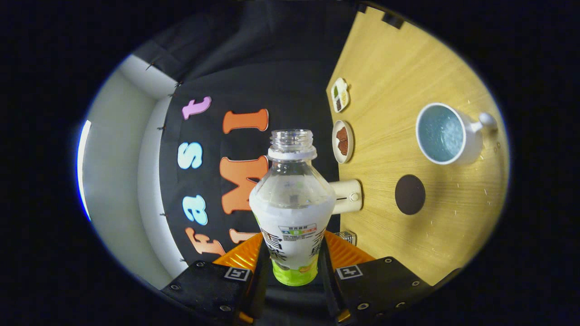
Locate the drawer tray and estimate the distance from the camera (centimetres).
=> Not in this picture
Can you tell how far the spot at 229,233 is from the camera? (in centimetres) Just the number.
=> 77.1
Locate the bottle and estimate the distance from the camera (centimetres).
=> 292,203, 8.2 centimeters
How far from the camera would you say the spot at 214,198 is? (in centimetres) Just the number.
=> 78.8
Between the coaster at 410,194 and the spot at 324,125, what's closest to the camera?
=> coaster at 410,194
